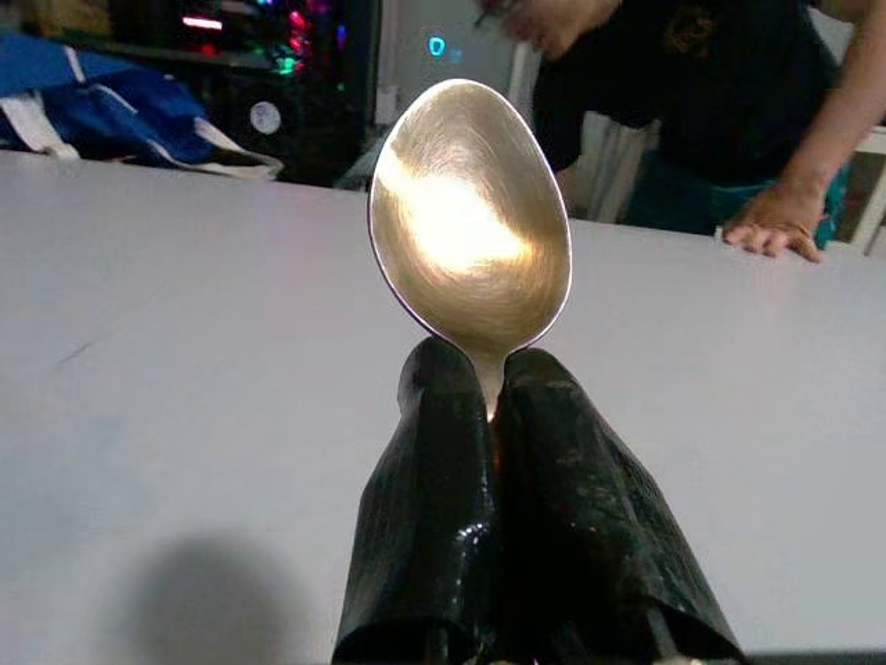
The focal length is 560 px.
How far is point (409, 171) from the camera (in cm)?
11.5
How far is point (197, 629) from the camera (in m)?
0.139
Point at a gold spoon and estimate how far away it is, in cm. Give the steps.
Location: (471, 229)
Edges: (393, 126), (553, 323)
Apparent size = √((553 - 393)² + (323 - 126)²) = 254 px
Real size ≈ 5.2 cm
Depth = focal length × real size / apparent size = 560 × 5.2 / 254 = 11.5 cm
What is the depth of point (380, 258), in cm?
10.8
